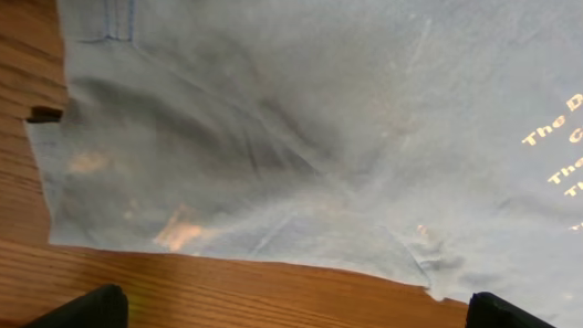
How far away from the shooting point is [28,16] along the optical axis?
124 mm

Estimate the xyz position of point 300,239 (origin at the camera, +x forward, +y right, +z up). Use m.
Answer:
(0.199, 0.005, -0.042)

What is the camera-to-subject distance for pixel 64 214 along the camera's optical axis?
16.8 centimetres

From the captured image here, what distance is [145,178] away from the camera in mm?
164

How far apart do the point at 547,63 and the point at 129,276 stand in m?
0.23

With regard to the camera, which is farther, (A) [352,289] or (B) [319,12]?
(A) [352,289]

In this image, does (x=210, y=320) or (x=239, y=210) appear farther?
(x=210, y=320)

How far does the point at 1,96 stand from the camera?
137 mm

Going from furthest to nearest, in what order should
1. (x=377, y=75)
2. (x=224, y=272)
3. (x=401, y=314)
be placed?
(x=401, y=314) → (x=224, y=272) → (x=377, y=75)

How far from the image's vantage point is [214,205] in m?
0.18

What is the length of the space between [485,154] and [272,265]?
0.13 metres

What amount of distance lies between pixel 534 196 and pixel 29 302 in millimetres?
295

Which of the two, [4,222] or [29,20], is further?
[4,222]

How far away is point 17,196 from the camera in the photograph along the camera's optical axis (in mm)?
160

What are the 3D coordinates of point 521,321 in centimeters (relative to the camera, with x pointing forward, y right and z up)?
(7.2, 4.8, -3.3)

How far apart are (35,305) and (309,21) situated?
0.682 feet

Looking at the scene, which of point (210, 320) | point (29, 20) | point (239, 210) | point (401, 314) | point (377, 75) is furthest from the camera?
point (401, 314)

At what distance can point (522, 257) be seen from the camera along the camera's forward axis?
0.24 m

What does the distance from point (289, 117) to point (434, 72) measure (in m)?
0.07

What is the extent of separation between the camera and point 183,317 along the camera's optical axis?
8.76 inches

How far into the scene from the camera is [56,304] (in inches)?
7.86

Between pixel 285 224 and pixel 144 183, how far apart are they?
7.4cm

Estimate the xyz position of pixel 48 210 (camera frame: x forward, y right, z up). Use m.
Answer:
(0.166, -0.112, -0.021)
